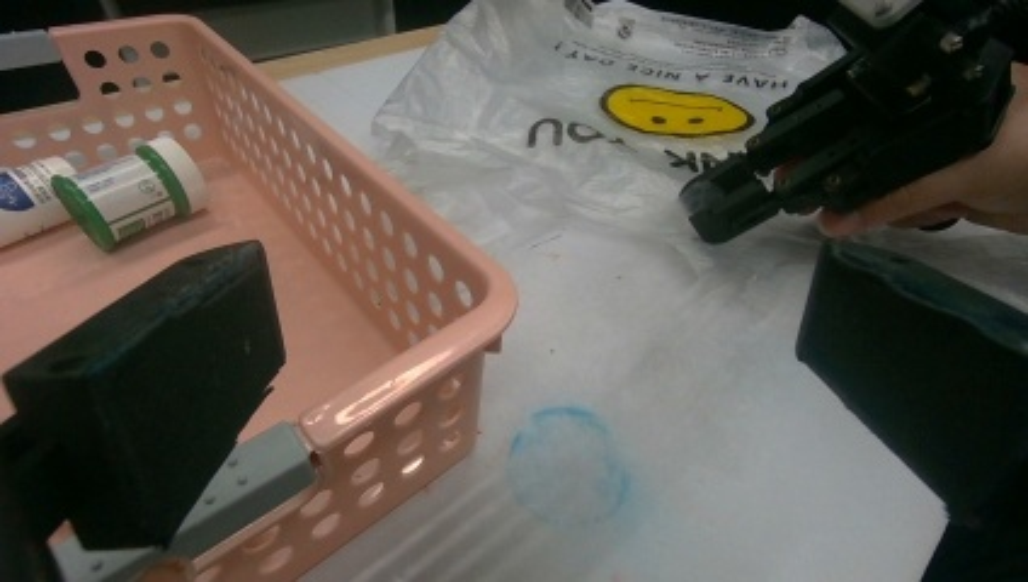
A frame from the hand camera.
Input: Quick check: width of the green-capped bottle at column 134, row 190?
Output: 3.4 cm, roughly.
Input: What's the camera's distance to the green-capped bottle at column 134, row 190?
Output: The camera is 25.5 cm from the green-capped bottle at column 134, row 190.
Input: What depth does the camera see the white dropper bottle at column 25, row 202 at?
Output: About 25.3 cm.
